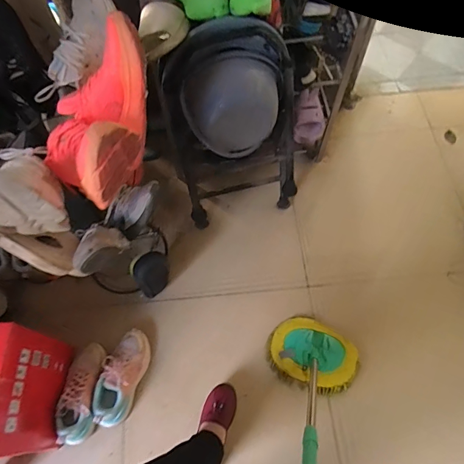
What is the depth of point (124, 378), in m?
1.031
